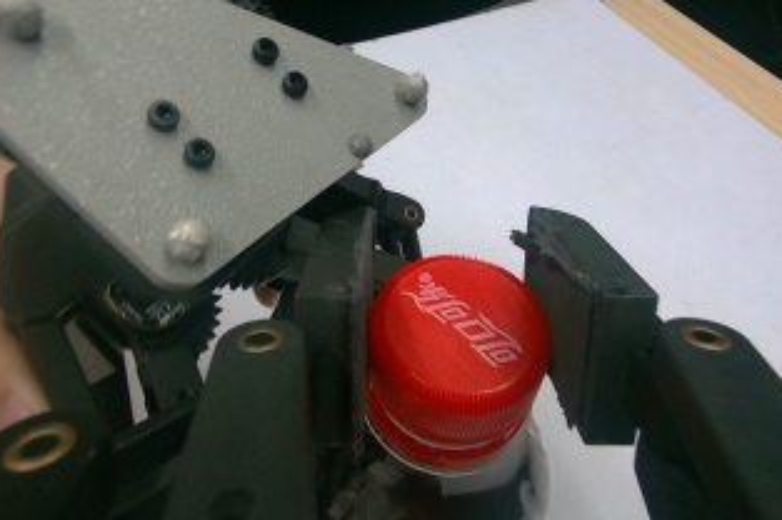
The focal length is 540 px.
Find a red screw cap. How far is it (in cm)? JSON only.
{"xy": [453, 336], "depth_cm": 10.2}
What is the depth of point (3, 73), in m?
0.060
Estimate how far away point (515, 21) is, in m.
0.517
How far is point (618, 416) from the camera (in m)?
0.096
